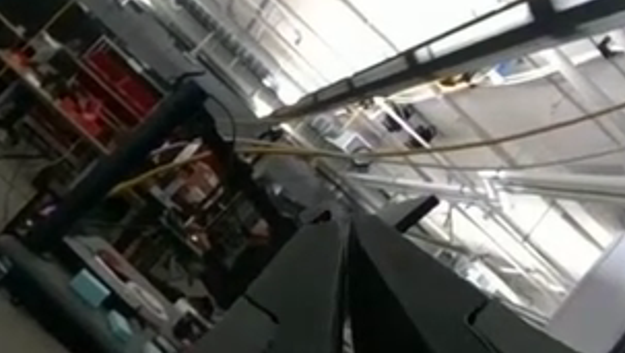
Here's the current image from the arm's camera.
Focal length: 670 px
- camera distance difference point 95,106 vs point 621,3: 3.3 metres
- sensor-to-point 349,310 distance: 0.1 metres
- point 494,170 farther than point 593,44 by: 1.3 metres
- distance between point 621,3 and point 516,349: 1.9 metres
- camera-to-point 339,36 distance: 4.9 metres
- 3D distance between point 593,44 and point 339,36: 2.0 metres
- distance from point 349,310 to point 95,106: 5.3 metres
